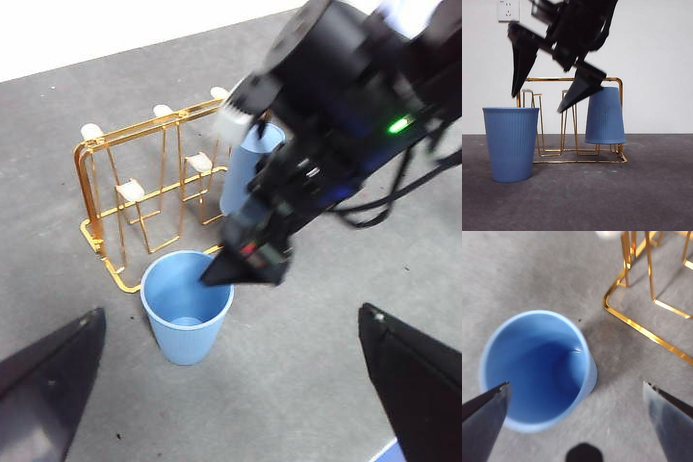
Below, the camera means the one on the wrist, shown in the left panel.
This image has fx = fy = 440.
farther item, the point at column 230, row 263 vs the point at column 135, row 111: The point at column 135, row 111
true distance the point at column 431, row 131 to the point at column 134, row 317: 35.7 centimeters
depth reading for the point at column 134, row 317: 48.9 centimeters
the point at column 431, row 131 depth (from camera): 26.5 centimeters
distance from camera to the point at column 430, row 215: 62.6 centimeters
